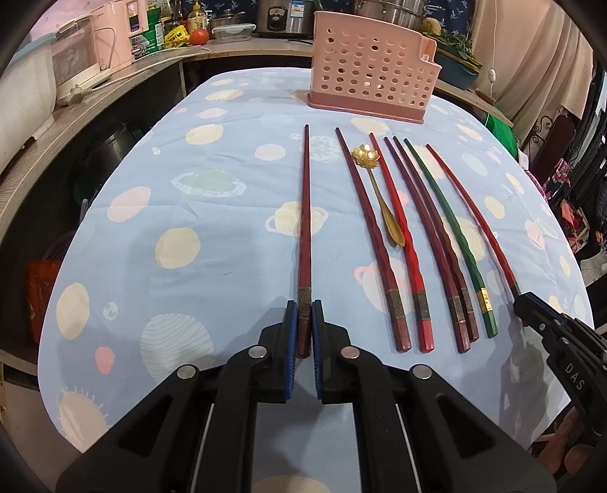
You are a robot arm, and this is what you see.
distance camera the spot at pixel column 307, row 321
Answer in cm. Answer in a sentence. From where the picture was taken, the spot at pixel column 307, row 321 is about 12.4 centimeters away.
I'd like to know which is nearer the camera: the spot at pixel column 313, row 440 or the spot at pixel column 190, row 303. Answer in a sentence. Weighing the spot at pixel column 313, row 440 against the spot at pixel column 190, row 303 for camera distance, the nearer is the spot at pixel column 313, row 440.
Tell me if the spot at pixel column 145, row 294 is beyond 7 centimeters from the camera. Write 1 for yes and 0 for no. 1
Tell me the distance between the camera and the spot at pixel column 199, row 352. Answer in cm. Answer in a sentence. The distance between the lens and the spot at pixel column 199, row 352 is 11.0 centimeters.
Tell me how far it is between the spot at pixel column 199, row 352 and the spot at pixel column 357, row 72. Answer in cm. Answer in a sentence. From the spot at pixel column 199, row 352 to the spot at pixel column 357, row 72 it is 34.2 centimeters.
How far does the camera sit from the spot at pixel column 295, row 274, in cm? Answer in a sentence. In this image, the depth of the spot at pixel column 295, row 274 is roughly 14.3 centimeters.
